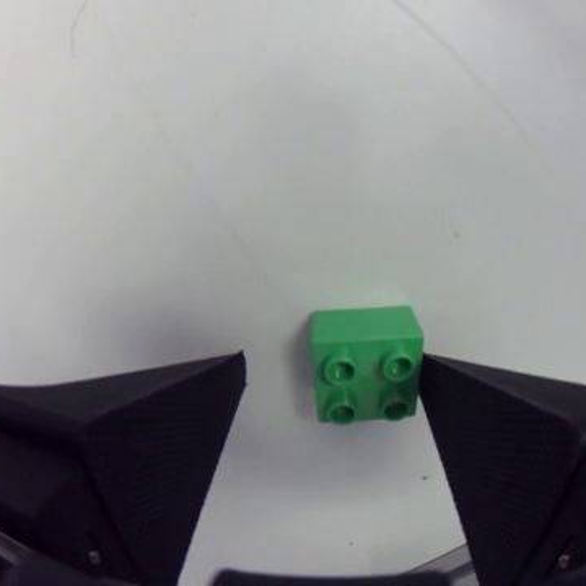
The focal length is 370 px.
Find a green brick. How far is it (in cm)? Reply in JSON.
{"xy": [367, 365], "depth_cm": 9.8}
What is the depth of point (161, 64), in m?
0.09
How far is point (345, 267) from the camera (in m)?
0.11
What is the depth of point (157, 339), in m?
0.12
